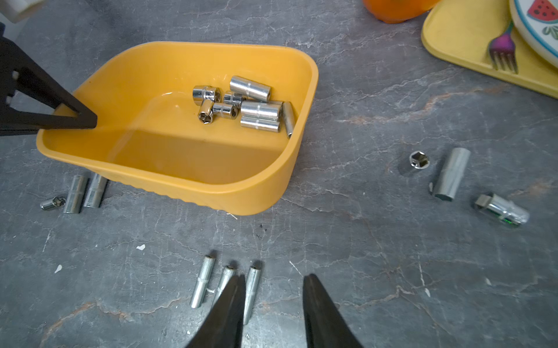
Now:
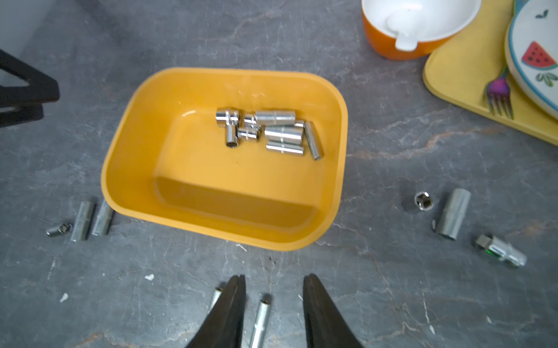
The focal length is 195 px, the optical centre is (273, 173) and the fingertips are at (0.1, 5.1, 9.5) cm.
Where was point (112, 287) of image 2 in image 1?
[104, 257]
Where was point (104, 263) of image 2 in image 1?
[97, 235]
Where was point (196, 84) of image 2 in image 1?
[176, 59]
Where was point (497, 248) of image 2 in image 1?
[497, 206]
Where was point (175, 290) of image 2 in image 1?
[165, 259]
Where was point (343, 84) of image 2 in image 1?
[337, 50]
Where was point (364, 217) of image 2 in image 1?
[358, 182]
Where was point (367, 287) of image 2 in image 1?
[360, 252]
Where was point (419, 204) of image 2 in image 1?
[415, 165]
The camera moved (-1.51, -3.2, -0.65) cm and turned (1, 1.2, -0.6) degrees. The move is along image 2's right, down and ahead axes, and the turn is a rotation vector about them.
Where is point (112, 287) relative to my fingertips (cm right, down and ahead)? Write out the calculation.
In image 1: (104, 257)
Lens distortion: small, but non-square pixels can throw off triangulation
Depth ≈ 23.8 cm
Right of the camera ≈ -19.6 cm
Down from the camera ≈ 13.0 cm
From the fingertips = (right, down, depth) - fingertips = (-19.6, 13.0, 23.8) - (0.1, 5.1, 9.5) = (-19.7, 7.9, 14.3) cm
If I closed now, would that point be between the fingertips? no
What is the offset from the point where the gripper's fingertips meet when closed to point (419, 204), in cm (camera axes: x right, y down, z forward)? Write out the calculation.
In image 1: (415, 165)
Lens distortion: small
Without the rotation = (415, 165) rotated by (-1, -1.2, 0.6) degrees = (409, 170)
Parallax in y = 170 - 204 = -34 px
Pixels from centre = 170 - 173 = -3 px
Depth = (focal length × move down - pixels from centre × move ahead) / parallax = (195 × (-3.2) - (-3) × (-0.65)) / (-34) = (-624 - 1.95) / (-34) = -625.95 / (-34) = 18.4 cm
Right of the camera ≈ 13.8 cm
Down from the camera ≈ 2.7 cm
From the fingertips = (right, down, depth) - fingertips = (13.8, 2.7, 18.4) - (0.1, 5.1, 9.5) = (13.7, -2.4, 8.9) cm
If I closed now, would that point be between the fingertips? no
